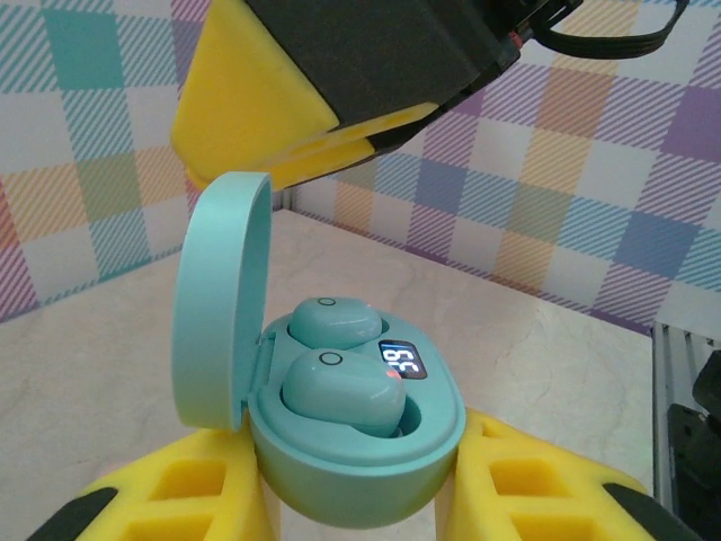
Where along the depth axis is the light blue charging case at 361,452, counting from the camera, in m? about 0.064 m
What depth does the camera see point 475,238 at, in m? about 0.809 m
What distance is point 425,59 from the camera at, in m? about 0.093 m
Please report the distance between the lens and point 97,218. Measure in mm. about 633 mm
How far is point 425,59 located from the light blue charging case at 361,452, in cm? about 7.8 cm
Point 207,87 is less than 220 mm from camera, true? yes
